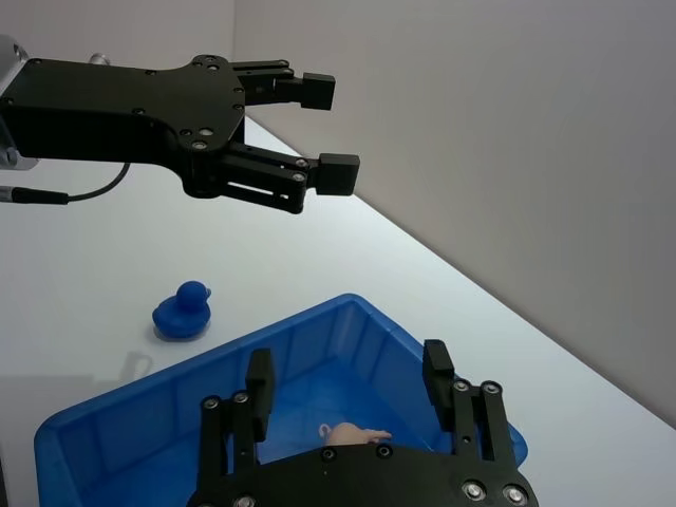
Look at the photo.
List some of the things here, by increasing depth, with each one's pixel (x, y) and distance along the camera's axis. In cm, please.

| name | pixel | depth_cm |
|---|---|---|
| pink toy pig | [346, 433] | 29.6 |
| blue rubber duck | [185, 315] | 37.1 |
| blue plastic bin | [339, 359] | 38.4 |

